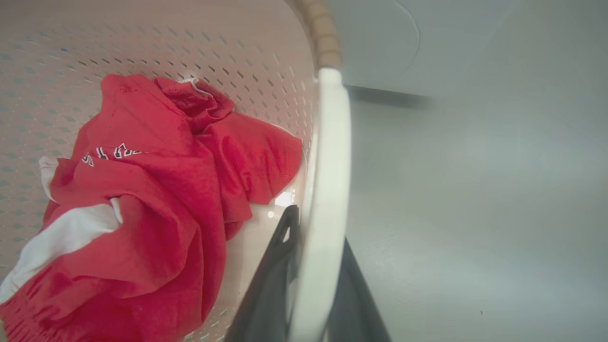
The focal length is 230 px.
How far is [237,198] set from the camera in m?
0.156
